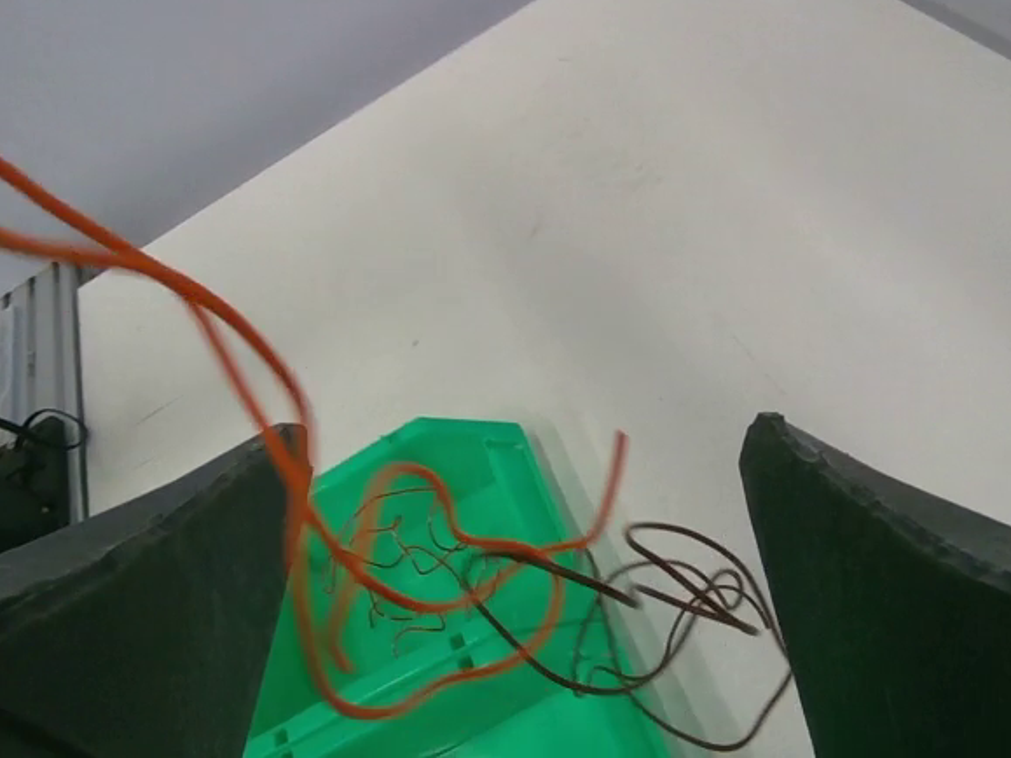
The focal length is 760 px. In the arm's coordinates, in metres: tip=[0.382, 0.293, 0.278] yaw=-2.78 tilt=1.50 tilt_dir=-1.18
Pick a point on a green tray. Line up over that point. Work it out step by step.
Green tray: at (507, 715)
Spot straight below the gripper: (715, 688)
Gap right in the picture ≈ -0.098 m
Gap up in the picture ≈ -0.009 m
Picture right, in the arm's axes = (cos(yaw), sin(yaw)) = (cos(-2.78), sin(-2.78)) = (-0.935, -0.354)
Picture up, in the arm's axes = (-sin(yaw), cos(yaw)) = (0.354, -0.935)
Move = gap right · picture right + gap up · picture up = -0.098 · (-0.935, -0.354) + (-0.009) · (0.354, -0.935) = (0.088, 0.043) m
Goal = tip + move = (0.382, 0.293) + (0.088, 0.043) = (0.470, 0.336) m
Distance to move = √(0.088² + 0.043²) = 0.098 m
Lined up to begin with (within 0.02 m)? 0.098 ≥ 0.02, so no
